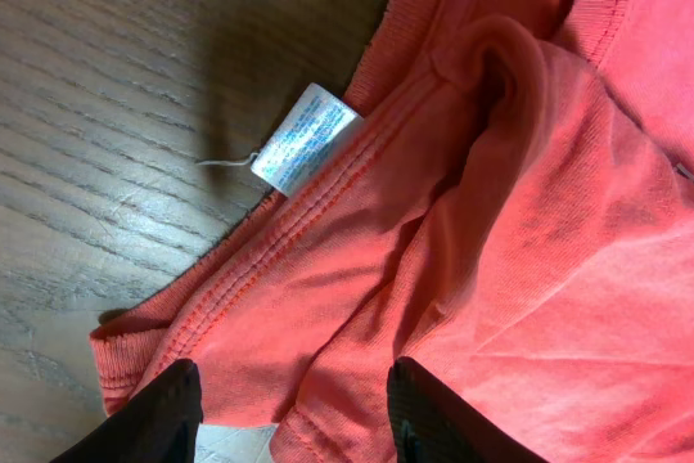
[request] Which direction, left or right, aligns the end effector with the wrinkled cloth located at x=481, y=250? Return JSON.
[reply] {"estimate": "right"}
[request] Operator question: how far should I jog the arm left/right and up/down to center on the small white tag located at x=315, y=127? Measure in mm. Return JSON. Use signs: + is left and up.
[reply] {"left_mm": -7, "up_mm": 46}
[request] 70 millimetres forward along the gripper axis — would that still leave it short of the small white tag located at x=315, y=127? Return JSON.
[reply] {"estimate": false}
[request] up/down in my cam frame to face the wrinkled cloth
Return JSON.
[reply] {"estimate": "up"}
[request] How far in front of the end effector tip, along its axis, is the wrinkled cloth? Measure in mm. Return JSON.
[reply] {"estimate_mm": 37}
